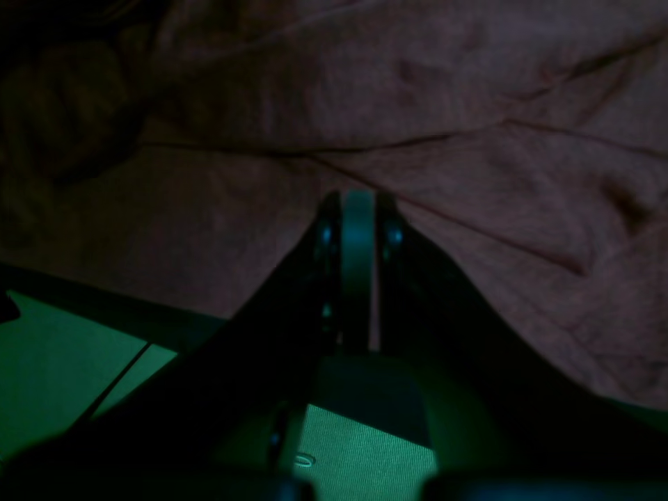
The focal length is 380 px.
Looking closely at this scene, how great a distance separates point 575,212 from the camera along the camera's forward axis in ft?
0.44

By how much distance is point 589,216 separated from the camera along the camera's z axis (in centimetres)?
13.2

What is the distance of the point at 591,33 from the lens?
11.9 cm

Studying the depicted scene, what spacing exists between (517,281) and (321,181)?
8.7cm

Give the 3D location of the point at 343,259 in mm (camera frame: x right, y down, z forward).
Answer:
(2, 2, 90)

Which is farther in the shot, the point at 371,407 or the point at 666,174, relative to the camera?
the point at 371,407

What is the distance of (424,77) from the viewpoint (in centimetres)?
13.3

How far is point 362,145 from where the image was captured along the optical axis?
145mm

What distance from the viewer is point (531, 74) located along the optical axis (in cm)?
12.5

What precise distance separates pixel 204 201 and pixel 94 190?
0.05m

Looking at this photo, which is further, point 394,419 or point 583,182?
point 394,419

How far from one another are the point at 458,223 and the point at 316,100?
7.1 centimetres

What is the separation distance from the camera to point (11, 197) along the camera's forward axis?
0.19m

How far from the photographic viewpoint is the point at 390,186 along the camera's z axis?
0.15 m

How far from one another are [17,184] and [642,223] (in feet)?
0.86

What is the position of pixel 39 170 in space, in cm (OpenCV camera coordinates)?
(-13.2, -3.6, 18.2)

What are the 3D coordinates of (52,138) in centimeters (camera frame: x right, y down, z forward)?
(-12.2, -4.9, 17.6)

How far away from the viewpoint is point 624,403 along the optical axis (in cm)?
14.6

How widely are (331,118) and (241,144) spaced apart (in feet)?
0.13

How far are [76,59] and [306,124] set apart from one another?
10.1 centimetres
